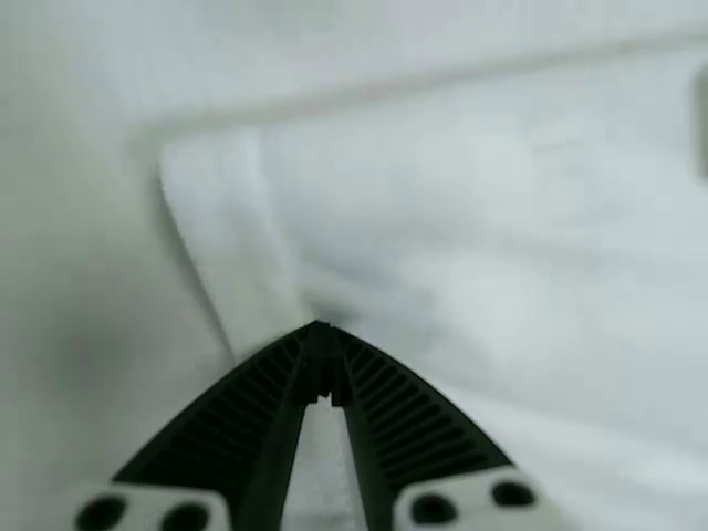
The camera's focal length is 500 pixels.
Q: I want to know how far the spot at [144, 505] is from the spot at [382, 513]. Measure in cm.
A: The 3D distance between the spot at [144, 505] and the spot at [382, 513] comes to 3.6 cm.
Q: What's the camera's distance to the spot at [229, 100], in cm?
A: The distance from the camera to the spot at [229, 100] is 11.3 cm.
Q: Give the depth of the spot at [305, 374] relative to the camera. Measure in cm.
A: The camera is separated from the spot at [305, 374] by 11.5 cm.
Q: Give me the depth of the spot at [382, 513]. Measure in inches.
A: The spot at [382, 513] sits 3.2 in from the camera.
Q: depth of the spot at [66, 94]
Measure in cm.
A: The camera sees the spot at [66, 94] at a depth of 11.0 cm.
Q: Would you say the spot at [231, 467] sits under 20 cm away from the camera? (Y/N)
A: Y
